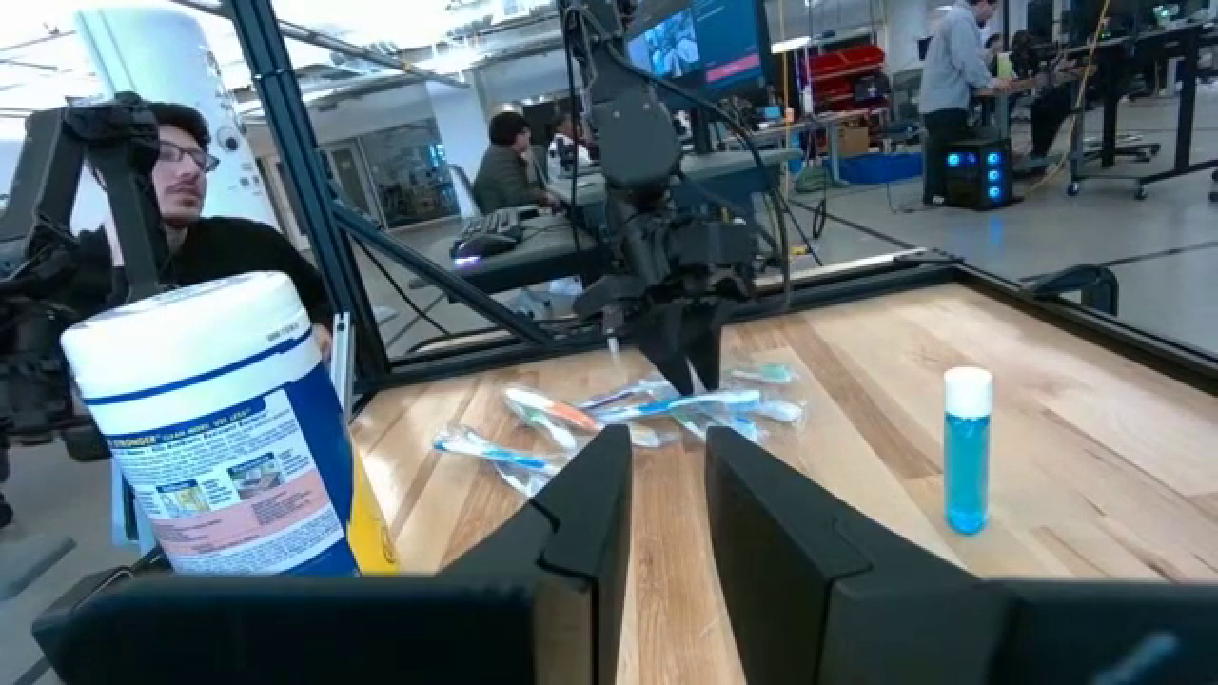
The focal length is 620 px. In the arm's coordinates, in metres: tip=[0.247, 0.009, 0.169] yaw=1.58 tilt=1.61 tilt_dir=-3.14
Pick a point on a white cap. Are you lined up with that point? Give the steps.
White cap: at (965, 379)
Going straight down, the gripper lands: below the picture
Error right in the picture: about 0.160 m
Error up in the picture: about 0.205 m
Picture right, in the arm's axes = (cos(yaw), sin(yaw)) = (cos(1.58), sin(1.58)) = (-0.009, 1.000)
Picture up, in the arm's axes = (-sin(yaw), cos(yaw)) = (-1.000, -0.009)
Move = error right * picture right + error up * picture up = 0.160 * (-0.009, 1.000) + 0.205 * (-1.000, -0.009) = (-0.206, 0.158) m
Goal = tip + move = (0.247, 0.009) + (-0.206, 0.158) = (0.041, 0.167) m
Length of the move = sqrt((-0.206)^2 + 0.158^2) = 0.260 m
Lined up (within 0.02 m)? 0.260 >= 0.02, so no
